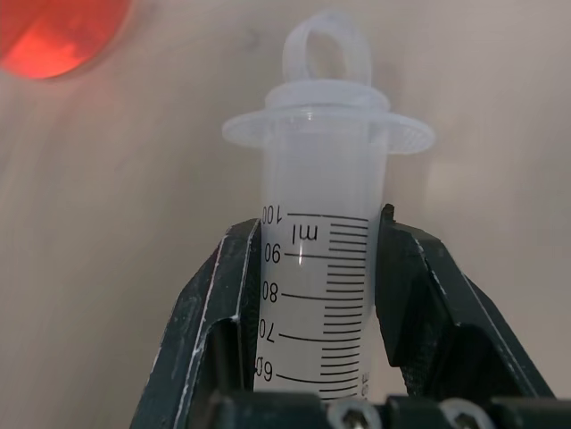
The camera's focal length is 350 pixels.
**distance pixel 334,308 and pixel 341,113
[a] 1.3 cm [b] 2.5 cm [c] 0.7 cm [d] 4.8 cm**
d

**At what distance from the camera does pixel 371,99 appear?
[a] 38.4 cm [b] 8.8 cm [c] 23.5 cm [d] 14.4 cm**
b

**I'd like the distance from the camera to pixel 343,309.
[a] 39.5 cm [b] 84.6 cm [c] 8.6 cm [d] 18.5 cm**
c

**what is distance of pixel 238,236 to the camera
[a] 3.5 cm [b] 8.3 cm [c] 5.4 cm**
b

